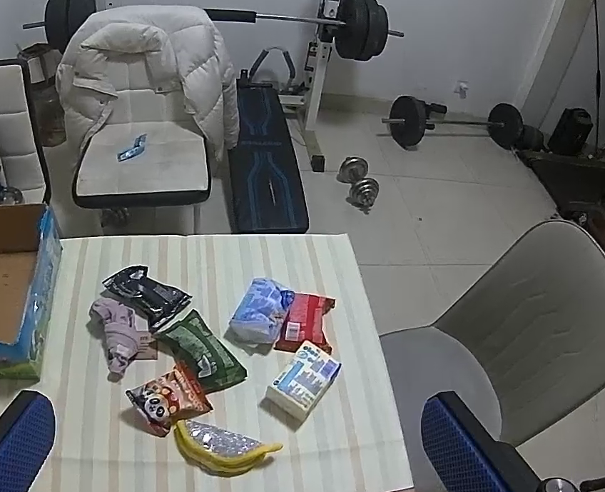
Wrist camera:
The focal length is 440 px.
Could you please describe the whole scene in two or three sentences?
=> A table with a pale striped cover holds several colourful packets, a mauve item and a yellow banana-shaped item, with an open box at its left edge. Chairs stand around the table, one with a white puffy jacket draped over it. Behind them, barbells, dumbbells and a weight bench are set out on a tiled floor.
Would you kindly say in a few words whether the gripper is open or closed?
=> It is wide open.
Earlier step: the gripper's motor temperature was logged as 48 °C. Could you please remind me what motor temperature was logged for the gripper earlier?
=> The gripper's motor temperature was logged as 48 °C.
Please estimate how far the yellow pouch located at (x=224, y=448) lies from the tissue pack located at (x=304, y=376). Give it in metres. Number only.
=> 0.146
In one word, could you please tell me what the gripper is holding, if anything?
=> Nothing
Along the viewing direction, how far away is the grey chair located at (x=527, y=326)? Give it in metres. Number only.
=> 0.911
